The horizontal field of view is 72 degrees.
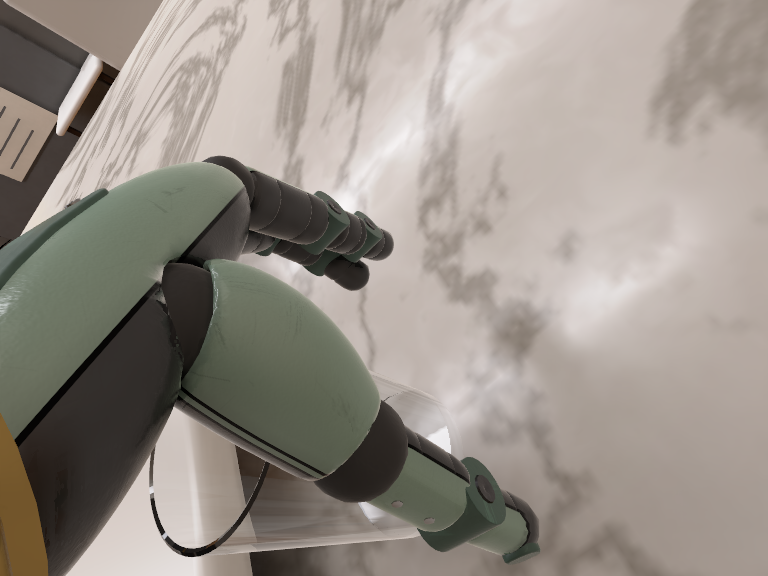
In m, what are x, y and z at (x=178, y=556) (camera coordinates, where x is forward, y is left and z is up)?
(0.205, 0.079, -0.103)

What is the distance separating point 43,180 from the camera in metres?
3.236

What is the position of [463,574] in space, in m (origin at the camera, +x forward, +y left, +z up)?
(0.182, -0.027, -0.098)

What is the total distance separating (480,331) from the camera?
0.690ft

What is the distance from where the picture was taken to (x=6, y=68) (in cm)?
279.0

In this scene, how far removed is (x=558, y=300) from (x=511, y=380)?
3.4 cm

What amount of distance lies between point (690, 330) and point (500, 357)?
65 millimetres

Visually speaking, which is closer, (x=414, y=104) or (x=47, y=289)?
(x=47, y=289)

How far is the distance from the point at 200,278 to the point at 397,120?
9.29 inches

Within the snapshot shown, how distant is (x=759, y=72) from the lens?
0.558ft

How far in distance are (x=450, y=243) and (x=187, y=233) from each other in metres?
0.164

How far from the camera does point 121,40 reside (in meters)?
1.249

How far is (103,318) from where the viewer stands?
2.48 inches

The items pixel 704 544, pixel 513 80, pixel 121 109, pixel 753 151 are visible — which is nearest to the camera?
pixel 704 544

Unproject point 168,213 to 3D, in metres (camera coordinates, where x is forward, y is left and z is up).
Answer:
(0.084, 0.034, 0.012)

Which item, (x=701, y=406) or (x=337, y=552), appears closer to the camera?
(x=701, y=406)

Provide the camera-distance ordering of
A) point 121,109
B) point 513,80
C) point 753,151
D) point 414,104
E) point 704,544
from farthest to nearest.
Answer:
point 121,109 > point 414,104 > point 513,80 > point 753,151 > point 704,544

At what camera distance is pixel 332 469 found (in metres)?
0.086

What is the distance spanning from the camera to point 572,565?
0.160 meters

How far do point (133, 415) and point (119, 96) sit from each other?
0.847 m

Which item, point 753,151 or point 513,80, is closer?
point 753,151

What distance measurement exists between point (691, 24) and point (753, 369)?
126 millimetres

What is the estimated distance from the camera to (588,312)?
0.183 m
